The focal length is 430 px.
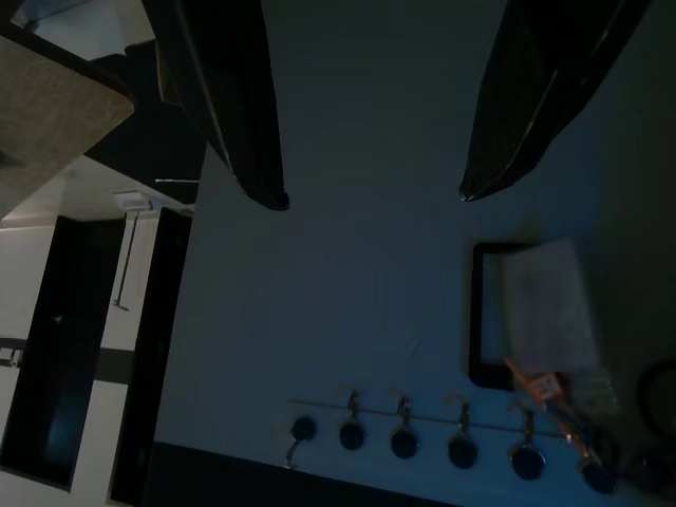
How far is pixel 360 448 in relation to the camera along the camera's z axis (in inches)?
17.09

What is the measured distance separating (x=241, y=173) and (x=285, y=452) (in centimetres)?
44.4

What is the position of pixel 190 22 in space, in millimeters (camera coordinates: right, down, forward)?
(-22, -34, 65)

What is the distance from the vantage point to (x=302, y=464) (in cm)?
45.6

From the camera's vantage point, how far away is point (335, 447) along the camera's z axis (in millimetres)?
446

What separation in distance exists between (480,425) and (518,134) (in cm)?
37.3

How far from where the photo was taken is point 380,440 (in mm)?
427

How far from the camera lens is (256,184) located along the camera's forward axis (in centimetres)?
9.4

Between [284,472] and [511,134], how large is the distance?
466mm

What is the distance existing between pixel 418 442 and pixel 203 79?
0.416m

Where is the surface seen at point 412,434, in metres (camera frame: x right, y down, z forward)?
(0.072, 0.180, 0.415)

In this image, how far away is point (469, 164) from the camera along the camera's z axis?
0.113 m

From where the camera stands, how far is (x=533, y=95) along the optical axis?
7.4 cm

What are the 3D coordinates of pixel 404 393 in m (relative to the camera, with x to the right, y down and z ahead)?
(0.066, 0.144, 0.427)

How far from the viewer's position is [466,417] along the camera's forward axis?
0.399 metres

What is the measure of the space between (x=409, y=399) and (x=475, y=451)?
74mm

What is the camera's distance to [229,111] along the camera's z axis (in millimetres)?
75

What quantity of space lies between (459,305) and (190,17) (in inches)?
15.35
